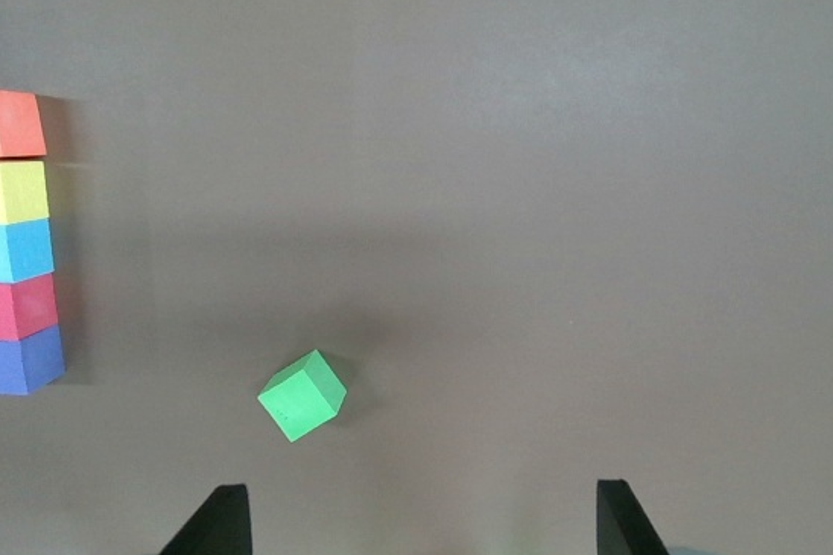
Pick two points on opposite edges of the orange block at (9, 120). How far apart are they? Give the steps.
Real size: about 6.2 cm
Opposite edges: (9, 91), (9, 157)
Size in the image = 157 - 91 = 66 px
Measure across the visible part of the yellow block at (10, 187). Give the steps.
Real size: about 6.0 cm
Opposite edges: (10, 161), (10, 222)
Size in the image = 222 - 161 = 61 px
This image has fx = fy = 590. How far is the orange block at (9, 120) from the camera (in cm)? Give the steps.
Depth = focal length * real size / size in the image = 590 * 6.2 / 66 = 55.4 cm
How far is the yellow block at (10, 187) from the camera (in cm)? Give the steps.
Depth = focal length * real size / size in the image = 590 * 6.0 / 61 = 58.0 cm
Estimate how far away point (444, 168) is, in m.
0.613
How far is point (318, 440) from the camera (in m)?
0.685
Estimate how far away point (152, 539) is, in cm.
71.7
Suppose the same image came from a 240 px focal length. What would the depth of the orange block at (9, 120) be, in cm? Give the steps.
Depth = focal length * real size / size in the image = 240 * 6.2 / 66 = 22.5 cm
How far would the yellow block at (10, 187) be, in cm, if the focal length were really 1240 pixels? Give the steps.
Depth = focal length * real size / size in the image = 1240 * 6.0 / 61 = 122.0 cm
